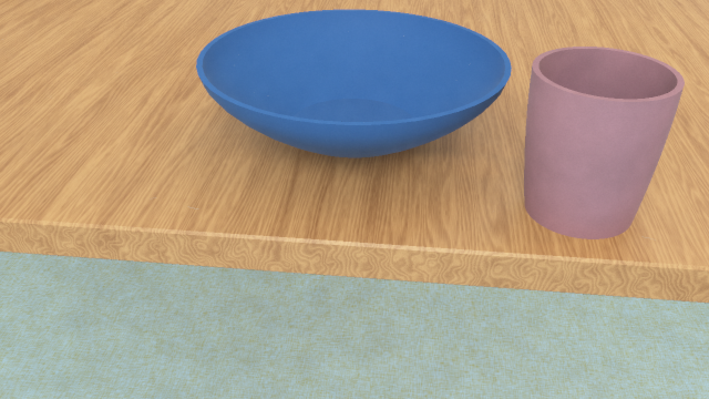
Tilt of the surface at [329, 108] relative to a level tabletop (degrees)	0 deg
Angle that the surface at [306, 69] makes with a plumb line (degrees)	54 deg
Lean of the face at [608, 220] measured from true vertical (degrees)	8 deg
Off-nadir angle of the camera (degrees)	58 deg
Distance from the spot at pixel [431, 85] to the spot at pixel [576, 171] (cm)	21.6 cm
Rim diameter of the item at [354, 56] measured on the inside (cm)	24.3 cm
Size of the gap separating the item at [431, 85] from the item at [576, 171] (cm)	3.0 cm
